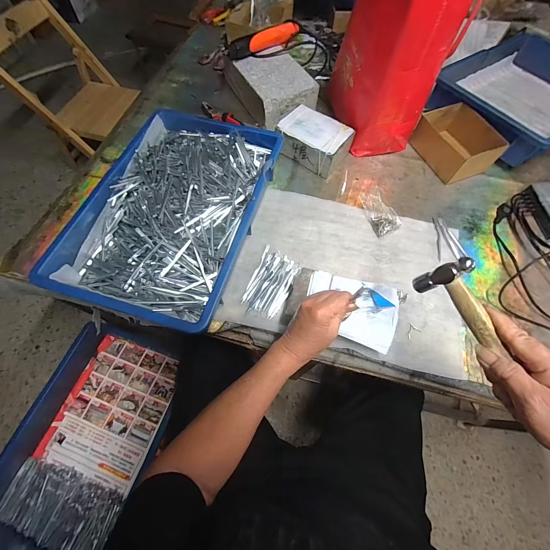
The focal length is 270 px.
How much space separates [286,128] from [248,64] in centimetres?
21.3

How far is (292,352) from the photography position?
0.33 metres

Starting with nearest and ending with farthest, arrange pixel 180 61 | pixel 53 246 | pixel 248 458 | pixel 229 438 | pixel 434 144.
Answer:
pixel 229 438 < pixel 248 458 < pixel 53 246 < pixel 434 144 < pixel 180 61

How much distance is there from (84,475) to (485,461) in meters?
1.06

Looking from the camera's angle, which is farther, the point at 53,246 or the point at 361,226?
the point at 361,226

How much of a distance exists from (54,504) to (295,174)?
802 millimetres

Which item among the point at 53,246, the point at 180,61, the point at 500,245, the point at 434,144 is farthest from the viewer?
the point at 180,61

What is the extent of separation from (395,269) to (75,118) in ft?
3.83

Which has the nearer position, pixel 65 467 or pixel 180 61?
pixel 65 467

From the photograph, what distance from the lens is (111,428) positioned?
0.59 m

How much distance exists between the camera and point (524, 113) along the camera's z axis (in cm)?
66.4

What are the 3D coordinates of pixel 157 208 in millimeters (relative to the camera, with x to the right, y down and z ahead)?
(-206, -117, 467)

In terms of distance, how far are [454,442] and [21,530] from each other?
107.5 centimetres

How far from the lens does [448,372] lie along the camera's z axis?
40.8 centimetres

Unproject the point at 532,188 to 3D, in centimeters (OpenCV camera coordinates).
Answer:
(52.7, -17.6, 54.2)

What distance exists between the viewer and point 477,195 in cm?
56.6

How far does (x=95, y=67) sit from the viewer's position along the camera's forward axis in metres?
0.97

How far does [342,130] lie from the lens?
21.80 inches

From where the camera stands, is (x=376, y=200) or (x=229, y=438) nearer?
(x=229, y=438)

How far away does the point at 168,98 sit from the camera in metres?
0.67

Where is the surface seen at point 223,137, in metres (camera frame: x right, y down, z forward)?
(-0.103, -0.276, 0.533)

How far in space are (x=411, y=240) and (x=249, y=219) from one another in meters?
0.32

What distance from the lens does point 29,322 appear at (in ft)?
3.00
